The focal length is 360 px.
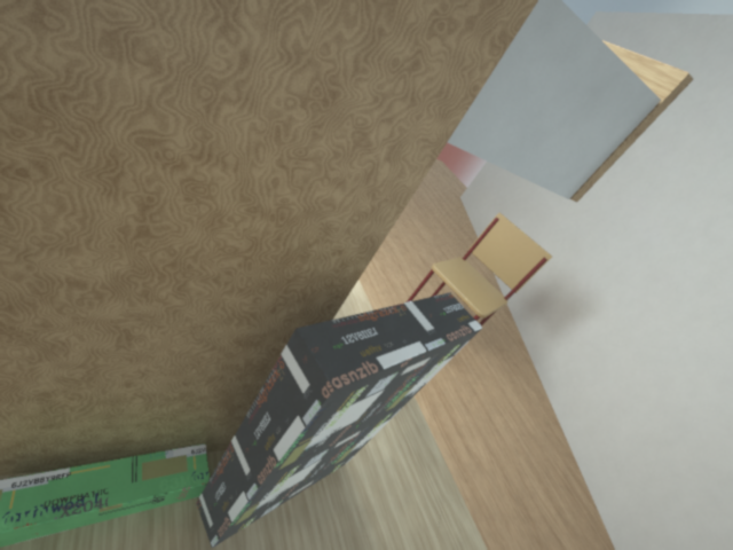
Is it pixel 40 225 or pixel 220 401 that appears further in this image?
pixel 220 401

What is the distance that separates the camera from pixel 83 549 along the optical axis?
35.2 cm

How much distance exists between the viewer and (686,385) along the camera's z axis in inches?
74.09

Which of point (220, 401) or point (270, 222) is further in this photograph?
point (220, 401)

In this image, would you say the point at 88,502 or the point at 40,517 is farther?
the point at 88,502

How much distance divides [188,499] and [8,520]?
0.503ft

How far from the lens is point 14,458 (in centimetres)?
34.9

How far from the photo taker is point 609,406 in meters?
2.195

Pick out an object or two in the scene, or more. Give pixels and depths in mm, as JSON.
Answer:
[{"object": "box", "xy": [329, 403], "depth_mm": 244}]

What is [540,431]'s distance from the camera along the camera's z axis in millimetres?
2291

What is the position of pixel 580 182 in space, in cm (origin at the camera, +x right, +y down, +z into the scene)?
(21.0, -9.1, 35.9)

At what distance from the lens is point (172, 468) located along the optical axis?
0.402 m

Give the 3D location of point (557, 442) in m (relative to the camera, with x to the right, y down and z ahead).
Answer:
(1.198, 1.054, 2.289)

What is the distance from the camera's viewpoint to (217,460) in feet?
1.522

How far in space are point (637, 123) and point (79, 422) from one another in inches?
22.82

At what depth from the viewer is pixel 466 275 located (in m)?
2.339

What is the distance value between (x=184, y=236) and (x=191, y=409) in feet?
0.760

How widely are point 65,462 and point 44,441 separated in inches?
2.09
